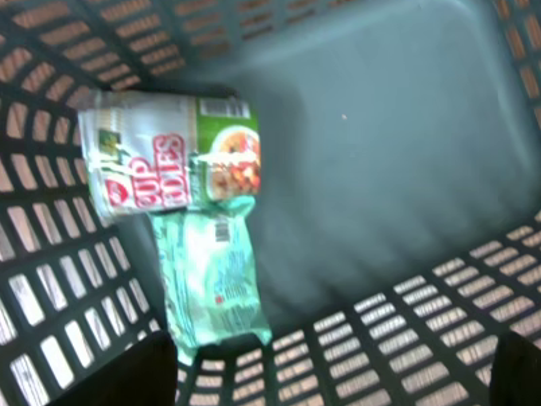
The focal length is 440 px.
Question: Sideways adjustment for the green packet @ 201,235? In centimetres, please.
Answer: 9.5cm left

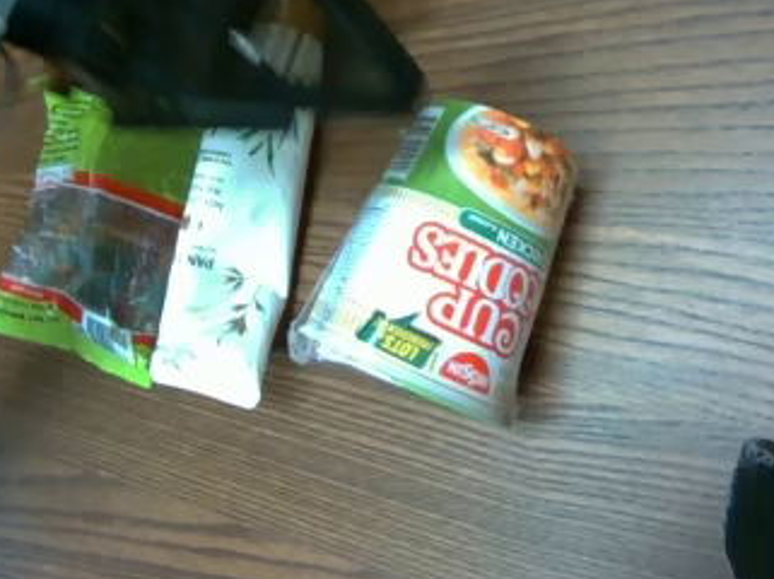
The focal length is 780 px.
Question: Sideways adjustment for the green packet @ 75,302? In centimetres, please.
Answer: 14.8cm left

